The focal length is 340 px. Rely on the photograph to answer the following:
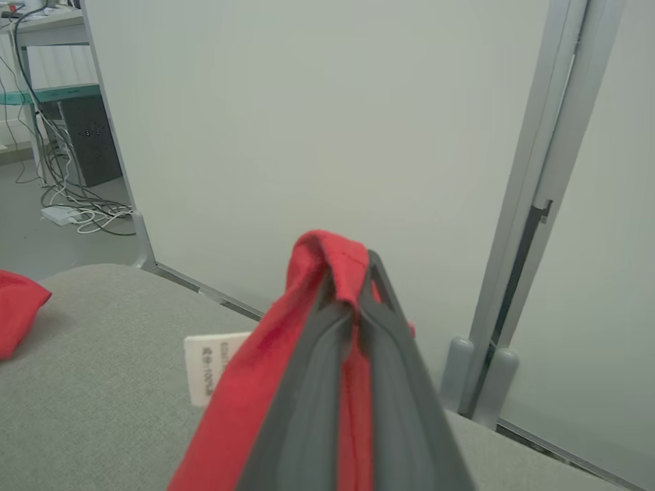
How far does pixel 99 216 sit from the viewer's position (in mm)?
1565

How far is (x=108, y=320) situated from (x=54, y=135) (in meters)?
1.934

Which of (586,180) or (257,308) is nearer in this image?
(586,180)

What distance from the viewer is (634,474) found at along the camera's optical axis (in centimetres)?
46.8

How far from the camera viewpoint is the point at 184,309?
0.452 meters

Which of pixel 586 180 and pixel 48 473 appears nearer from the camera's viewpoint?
pixel 48 473

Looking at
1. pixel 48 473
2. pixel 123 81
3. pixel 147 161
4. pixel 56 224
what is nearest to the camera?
pixel 48 473

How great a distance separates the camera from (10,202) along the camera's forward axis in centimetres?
175.8

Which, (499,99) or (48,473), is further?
(499,99)

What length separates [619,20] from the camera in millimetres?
295

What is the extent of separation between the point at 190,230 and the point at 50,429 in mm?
651

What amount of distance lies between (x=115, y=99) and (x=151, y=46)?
23.5 centimetres

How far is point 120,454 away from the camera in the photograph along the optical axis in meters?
0.269

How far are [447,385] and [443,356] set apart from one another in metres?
0.063

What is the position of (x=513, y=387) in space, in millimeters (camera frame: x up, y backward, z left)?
(-244, -539, -316)

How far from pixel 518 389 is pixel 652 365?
7.79 inches

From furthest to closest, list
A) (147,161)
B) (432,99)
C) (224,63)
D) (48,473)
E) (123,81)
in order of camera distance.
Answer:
1. (147,161)
2. (123,81)
3. (224,63)
4. (432,99)
5. (48,473)

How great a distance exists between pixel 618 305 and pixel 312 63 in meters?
0.551

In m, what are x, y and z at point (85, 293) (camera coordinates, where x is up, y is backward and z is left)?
(-0.065, -0.477, 0.328)

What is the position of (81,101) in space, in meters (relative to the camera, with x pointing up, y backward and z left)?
(0.739, -1.770, 1.256)

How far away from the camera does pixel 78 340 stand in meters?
0.389

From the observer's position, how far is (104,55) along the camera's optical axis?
2.672 ft

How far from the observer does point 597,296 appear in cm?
40.7
